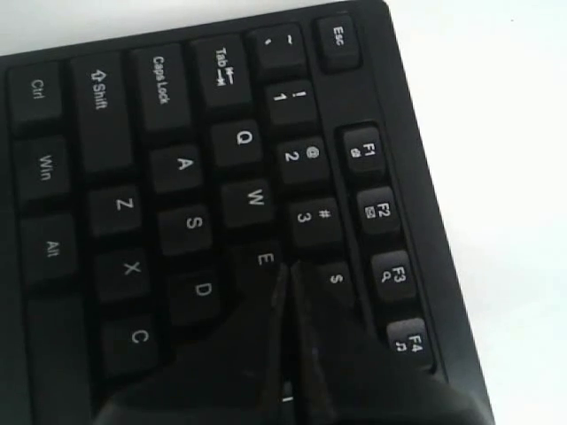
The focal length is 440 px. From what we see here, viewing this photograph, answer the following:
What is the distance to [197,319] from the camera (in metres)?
0.122

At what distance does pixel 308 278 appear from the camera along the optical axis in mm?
104

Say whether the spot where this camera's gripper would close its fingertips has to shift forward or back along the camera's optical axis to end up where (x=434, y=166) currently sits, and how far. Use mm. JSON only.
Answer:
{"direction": "forward", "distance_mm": 33}

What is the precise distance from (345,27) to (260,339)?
10.4 cm

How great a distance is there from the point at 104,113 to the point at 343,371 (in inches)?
4.13

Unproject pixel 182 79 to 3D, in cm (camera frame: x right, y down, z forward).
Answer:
(-3.1, -3.6, 13.5)

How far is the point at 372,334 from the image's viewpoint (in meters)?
0.124

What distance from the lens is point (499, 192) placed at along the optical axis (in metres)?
0.152

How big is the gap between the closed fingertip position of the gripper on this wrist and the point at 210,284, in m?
0.024

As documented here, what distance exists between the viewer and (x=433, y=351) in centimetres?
12.3

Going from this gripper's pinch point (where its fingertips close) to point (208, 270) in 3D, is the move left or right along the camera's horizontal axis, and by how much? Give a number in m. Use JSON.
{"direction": "left", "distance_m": 0.023}

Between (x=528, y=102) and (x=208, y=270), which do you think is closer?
(x=208, y=270)

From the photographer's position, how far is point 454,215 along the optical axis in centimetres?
15.0

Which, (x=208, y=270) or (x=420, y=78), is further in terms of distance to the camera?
(x=420, y=78)

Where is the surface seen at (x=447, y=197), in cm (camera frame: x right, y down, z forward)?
(5.7, 0.1, 15.1)

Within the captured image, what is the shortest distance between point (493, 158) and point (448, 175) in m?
0.017

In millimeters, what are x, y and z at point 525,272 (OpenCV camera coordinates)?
(81, 26, 147)

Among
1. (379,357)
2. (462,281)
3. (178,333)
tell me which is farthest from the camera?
(462,281)

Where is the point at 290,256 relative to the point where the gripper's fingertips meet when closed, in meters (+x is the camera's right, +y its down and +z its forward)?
(0.000, -0.016, 0.006)

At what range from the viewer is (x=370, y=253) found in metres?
0.127

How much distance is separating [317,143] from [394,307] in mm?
53

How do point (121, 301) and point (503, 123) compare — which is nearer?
point (121, 301)

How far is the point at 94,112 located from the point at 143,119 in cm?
1.5

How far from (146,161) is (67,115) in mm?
28

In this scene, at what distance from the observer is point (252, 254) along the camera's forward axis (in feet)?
0.412

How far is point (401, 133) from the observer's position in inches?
5.35

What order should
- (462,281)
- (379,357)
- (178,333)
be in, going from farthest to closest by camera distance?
(462,281) → (178,333) → (379,357)
